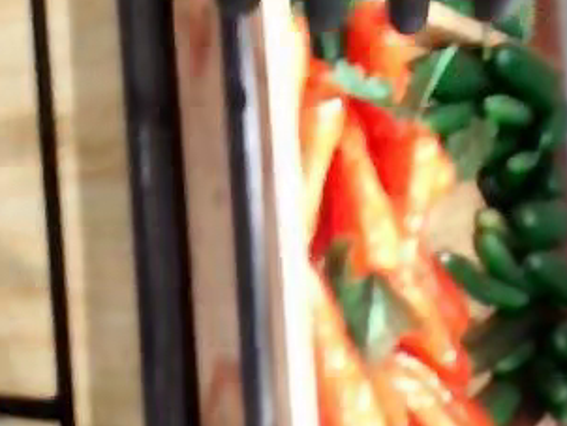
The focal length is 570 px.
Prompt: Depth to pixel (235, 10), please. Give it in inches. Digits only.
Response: 5.5

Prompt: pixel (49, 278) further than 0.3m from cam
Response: No

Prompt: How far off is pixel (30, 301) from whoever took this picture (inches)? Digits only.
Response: 8.5

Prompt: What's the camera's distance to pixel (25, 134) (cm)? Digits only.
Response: 21.4

